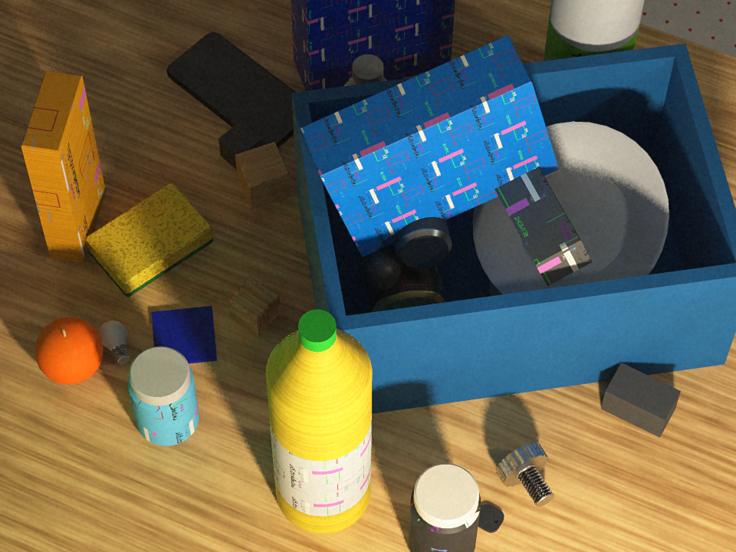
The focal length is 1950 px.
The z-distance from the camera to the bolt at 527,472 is 5.8 ft.
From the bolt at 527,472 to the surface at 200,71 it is 1.9 ft.
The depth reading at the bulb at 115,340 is 6.1 ft.
